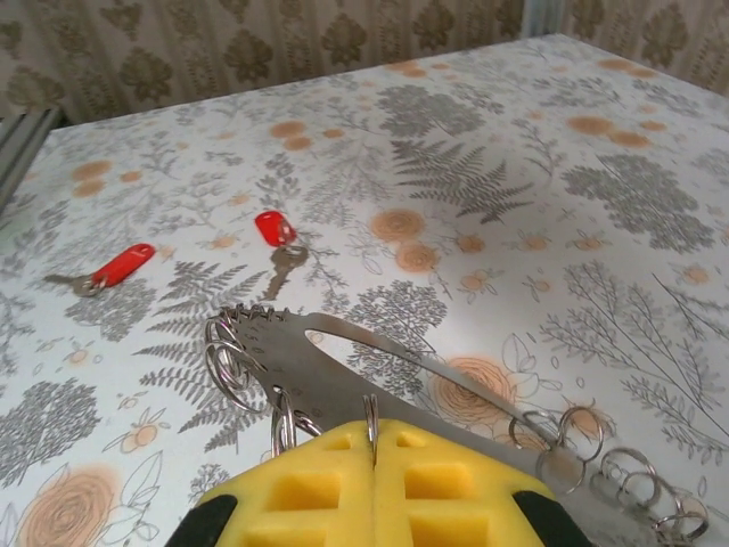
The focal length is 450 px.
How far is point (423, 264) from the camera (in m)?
0.299
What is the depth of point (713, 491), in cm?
18.0
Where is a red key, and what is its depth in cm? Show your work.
Pixel: (125, 264)
Edges: (97, 284), (151, 245)
Size in the image = √((151 - 97)² + (284 - 245)²) = 67 px
Actual size ≈ 4.7 cm
Depth = focal length × actual size / size in the image = 450 × 4.7 / 67 = 31.6 cm
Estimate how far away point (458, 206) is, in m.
0.344
